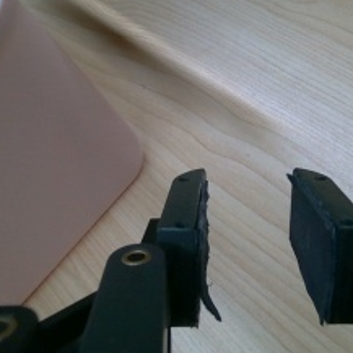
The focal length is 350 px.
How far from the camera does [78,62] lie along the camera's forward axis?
27.4cm

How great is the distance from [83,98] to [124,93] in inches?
3.65

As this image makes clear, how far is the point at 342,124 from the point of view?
0.633 feet

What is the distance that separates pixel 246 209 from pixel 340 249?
0.412 feet

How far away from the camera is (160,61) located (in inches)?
9.86

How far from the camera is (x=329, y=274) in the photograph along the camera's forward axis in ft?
0.236

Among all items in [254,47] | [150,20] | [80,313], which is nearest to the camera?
[80,313]

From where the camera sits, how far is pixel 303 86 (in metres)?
0.209

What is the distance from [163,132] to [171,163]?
2.3 cm

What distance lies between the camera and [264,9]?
239 mm

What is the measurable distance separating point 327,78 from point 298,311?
0.445ft

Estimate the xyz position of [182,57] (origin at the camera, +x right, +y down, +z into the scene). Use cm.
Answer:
(0.5, -8.2, 24.6)

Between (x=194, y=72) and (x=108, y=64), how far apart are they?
6.8cm

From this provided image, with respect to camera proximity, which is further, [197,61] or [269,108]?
[197,61]

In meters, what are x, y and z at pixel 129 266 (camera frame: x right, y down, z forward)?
(-0.009, 0.017, 0.069)

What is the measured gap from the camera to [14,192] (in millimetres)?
159

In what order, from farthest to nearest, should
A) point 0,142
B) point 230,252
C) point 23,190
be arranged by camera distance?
point 230,252 → point 23,190 → point 0,142

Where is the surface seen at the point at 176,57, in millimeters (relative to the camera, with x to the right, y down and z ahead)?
(1, -83, 247)

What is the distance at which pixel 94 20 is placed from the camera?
285 millimetres

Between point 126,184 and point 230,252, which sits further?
point 126,184

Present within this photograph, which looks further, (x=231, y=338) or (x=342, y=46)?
(x=342, y=46)

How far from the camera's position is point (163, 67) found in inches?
9.76

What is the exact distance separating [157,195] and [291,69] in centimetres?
11.6
